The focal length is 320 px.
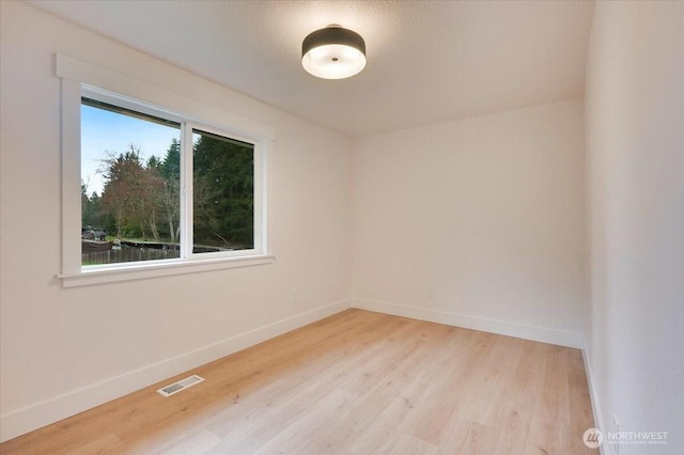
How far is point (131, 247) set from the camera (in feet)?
7.94

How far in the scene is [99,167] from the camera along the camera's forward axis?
7.33ft

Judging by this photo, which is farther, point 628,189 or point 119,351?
point 119,351

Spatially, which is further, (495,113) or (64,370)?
(495,113)

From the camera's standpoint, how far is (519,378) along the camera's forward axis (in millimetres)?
2475

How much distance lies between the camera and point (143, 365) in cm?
232

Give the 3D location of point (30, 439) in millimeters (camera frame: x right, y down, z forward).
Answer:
(-1736, 1182, 1758)

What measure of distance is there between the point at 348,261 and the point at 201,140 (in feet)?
8.40

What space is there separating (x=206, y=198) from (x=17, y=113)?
4.31 ft

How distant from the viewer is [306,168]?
12.5 ft

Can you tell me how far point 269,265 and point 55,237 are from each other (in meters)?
1.77

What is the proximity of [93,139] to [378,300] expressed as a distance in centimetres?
353

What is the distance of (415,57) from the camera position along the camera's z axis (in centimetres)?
236

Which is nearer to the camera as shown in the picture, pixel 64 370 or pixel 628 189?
pixel 628 189

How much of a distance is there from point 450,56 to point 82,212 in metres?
2.82

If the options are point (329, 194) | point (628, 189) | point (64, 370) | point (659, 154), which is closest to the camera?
point (659, 154)

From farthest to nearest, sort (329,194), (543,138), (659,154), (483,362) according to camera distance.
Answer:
(329,194), (543,138), (483,362), (659,154)

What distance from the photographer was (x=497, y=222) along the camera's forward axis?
3.51m

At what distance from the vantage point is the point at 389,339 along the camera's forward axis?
333cm

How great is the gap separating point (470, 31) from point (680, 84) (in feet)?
5.70

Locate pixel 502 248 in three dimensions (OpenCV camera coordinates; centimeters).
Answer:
(177, 23, 347)

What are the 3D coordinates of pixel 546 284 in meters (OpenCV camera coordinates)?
(2.09, 0.59, 3.23)

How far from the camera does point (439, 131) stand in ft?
12.7
